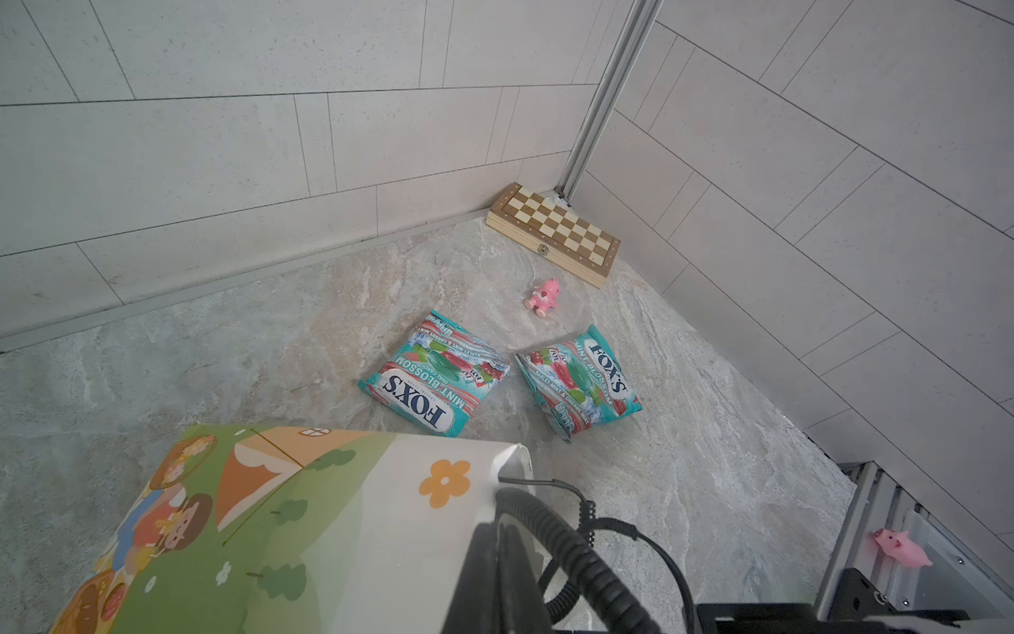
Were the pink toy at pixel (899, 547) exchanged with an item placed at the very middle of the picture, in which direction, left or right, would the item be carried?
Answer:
Right.
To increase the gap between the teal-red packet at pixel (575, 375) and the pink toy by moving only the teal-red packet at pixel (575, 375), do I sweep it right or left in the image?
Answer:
Left.
